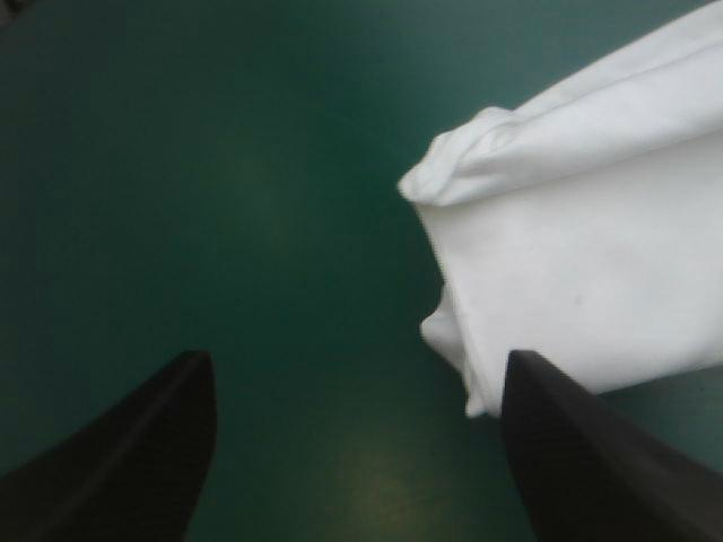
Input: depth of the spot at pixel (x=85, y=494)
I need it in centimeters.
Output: ~6.8 centimeters.
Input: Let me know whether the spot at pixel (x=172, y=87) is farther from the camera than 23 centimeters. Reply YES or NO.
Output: YES.
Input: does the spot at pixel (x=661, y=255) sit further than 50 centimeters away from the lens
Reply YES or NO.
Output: NO.
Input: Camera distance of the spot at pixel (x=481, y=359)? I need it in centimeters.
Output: ~28.2 centimeters.
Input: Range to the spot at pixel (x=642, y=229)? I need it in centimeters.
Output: ~27.1 centimeters.
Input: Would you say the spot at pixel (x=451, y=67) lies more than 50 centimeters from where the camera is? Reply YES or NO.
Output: NO.
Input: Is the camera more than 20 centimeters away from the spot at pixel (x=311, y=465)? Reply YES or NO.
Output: YES.
